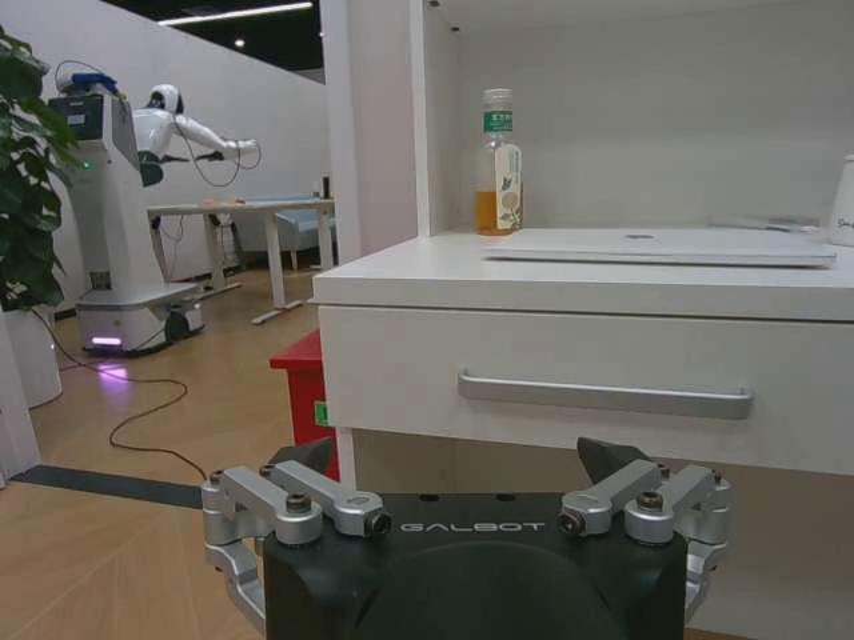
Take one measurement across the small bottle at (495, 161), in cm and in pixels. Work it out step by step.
Real span ≈ 5.6 cm
Edge pixels: (478, 161), (521, 161)
Span in pixels = 521 - 478 = 43 px
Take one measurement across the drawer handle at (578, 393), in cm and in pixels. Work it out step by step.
Real span ≈ 20.6 cm
Edge pixels: (457, 386), (751, 405)
Span in pixels = √((751 - 457)² + (405 - 386)²) = 295 px
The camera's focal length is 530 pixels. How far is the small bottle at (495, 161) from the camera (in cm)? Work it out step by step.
Distance = focal length × real span / span in pixels = 530 × 5.6 / 43 = 69.0 cm
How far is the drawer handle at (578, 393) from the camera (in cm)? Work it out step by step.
Distance = focal length × real span / span in pixels = 530 × 20.6 / 295 = 37.0 cm
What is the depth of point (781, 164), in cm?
78.7
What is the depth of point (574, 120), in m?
0.845
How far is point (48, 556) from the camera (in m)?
1.149
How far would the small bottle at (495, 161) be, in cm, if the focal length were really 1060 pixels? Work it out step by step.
Distance = focal length × real span / span in pixels = 1060 × 5.6 / 43 = 138.0 cm
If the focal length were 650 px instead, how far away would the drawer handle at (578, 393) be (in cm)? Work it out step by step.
Distance = focal length × real span / span in pixels = 650 × 20.6 / 295 = 45.4 cm
